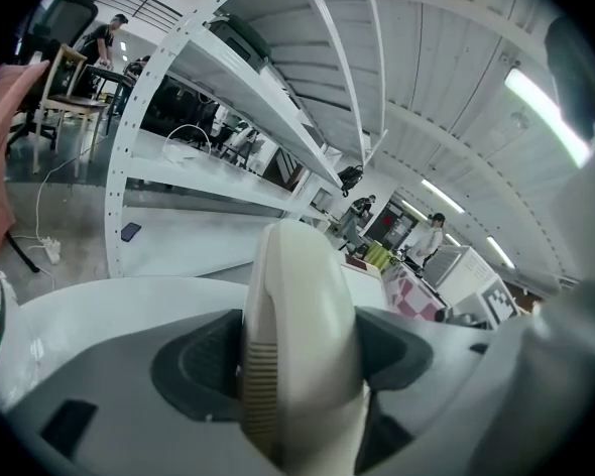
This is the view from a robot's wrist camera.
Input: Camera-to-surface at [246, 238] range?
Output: Looks like 1.23 metres.
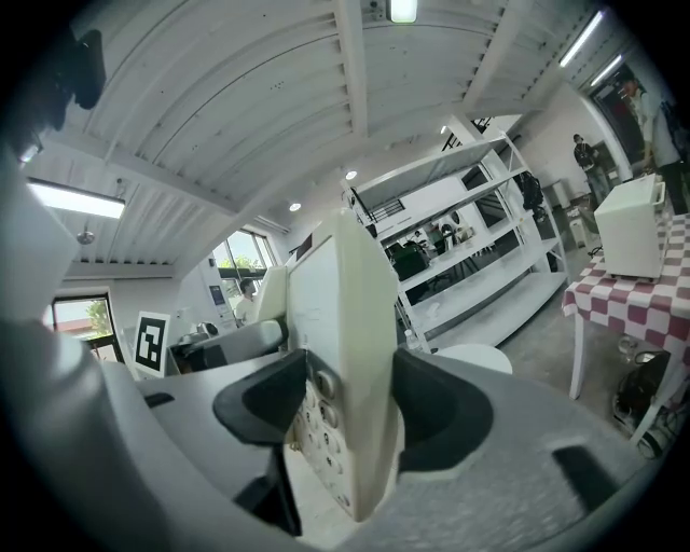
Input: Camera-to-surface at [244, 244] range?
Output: Looks like 5.48 metres.
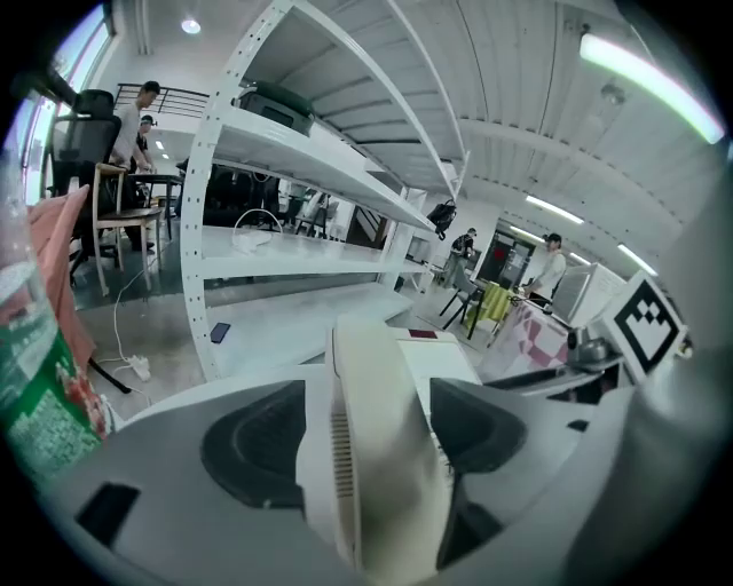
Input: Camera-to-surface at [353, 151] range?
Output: Looks like 3.54 metres.
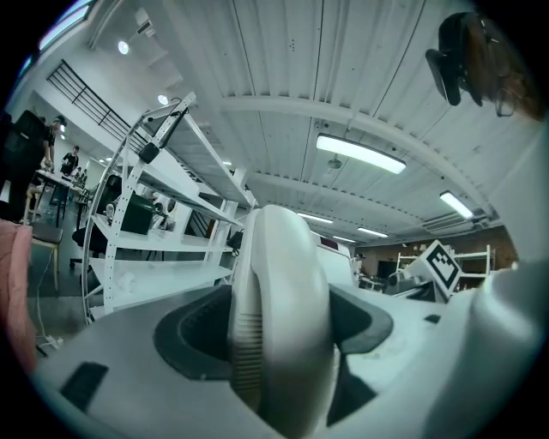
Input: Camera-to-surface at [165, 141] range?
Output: Looks like 0.52 metres.
